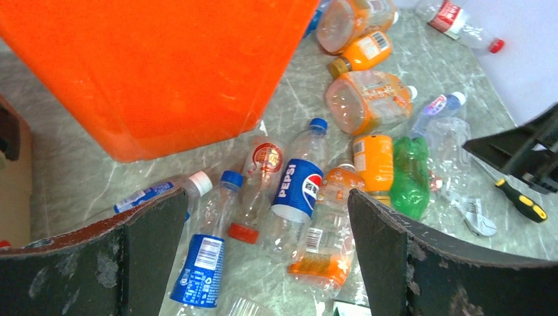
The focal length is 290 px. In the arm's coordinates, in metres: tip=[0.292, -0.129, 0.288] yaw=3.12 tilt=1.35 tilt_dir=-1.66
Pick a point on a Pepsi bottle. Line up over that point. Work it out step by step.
Pepsi bottle: pixel (285, 223)
Where the gripper would land: (225, 251)
Offset right in the picture ≈ 0.075 m
Offset up in the picture ≈ 0.040 m
Picture right, in the arm's axes = (cos(yaw), sin(yaw)) = (cos(3.12), sin(3.12)) = (-1.000, 0.022)
Picture up, in the arm's axes = (-sin(yaw), cos(yaw)) = (-0.022, -1.000)
Move = offset right · picture right + offset up · picture up = 0.075 · (-1.000, 0.022) + 0.040 · (-0.022, -1.000) = (-0.076, -0.038) m
Goal = tip + move = (0.292, -0.129) + (-0.076, -0.038) = (0.216, -0.167) m
Length of the move = √((-0.076)² + (-0.038)²) = 0.085 m
Lined up to begin with (within 0.02 m)? 0.085 ≥ 0.02, so no
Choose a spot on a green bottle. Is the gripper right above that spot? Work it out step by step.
Green bottle: pixel (409, 192)
Where the gripper would land: (225, 251)
Offset right in the picture ≈ 0.282 m
Offset up in the picture ≈ 0.104 m
Picture right, in the arm's axes = (cos(yaw), sin(yaw)) = (cos(3.12), sin(3.12)) = (-1.000, 0.022)
Picture up, in the arm's axes = (-sin(yaw), cos(yaw)) = (-0.022, -1.000)
Move = offset right · picture right + offset up · picture up = 0.282 · (-1.000, 0.022) + 0.104 · (-0.022, -1.000) = (-0.284, -0.098) m
Goal = tip + move = (0.292, -0.129) + (-0.284, -0.098) = (0.008, -0.227) m
Length of the move = √((-0.284)² + (-0.098)²) = 0.300 m
Lined up (within 0.02 m)? 0.300 ≥ 0.02, so no
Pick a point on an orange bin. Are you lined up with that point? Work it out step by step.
Orange bin: pixel (159, 69)
Where the gripper would land: (225, 251)
Offset right in the picture ≈ -0.084 m
Offset up in the picture ≈ 0.129 m
Picture right, in the arm's axes = (cos(yaw), sin(yaw)) = (cos(3.12), sin(3.12)) = (-1.000, 0.022)
Picture up, in the arm's axes = (-sin(yaw), cos(yaw)) = (-0.022, -1.000)
Move = offset right · picture right + offset up · picture up = -0.084 · (-1.000, 0.022) + 0.129 · (-0.022, -1.000) = (0.081, -0.131) m
Goal = tip + move = (0.292, -0.129) + (0.081, -0.131) = (0.373, -0.260) m
Length of the move = √(0.081² + (-0.131)²) = 0.154 m
Lined up (within 0.02 m)? 0.154 ≥ 0.02, so no
